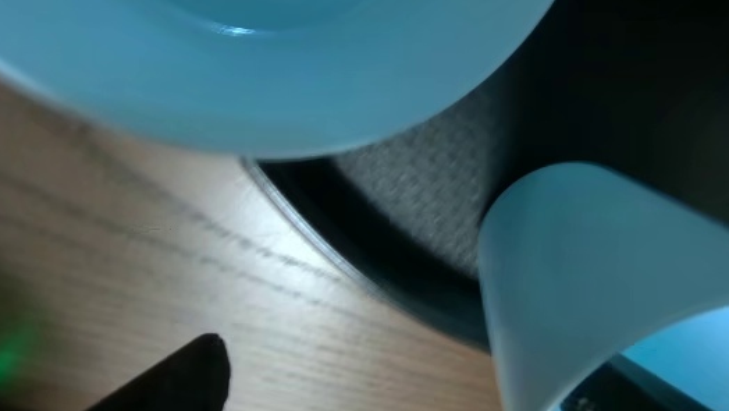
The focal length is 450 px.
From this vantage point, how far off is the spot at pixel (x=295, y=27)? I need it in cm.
11 centimeters
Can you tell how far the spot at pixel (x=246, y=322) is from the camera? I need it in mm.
181 millimeters
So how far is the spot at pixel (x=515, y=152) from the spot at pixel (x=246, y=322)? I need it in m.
0.12 meters
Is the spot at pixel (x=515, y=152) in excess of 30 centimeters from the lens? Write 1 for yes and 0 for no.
0
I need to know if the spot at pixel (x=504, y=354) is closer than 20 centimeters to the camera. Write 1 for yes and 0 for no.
1
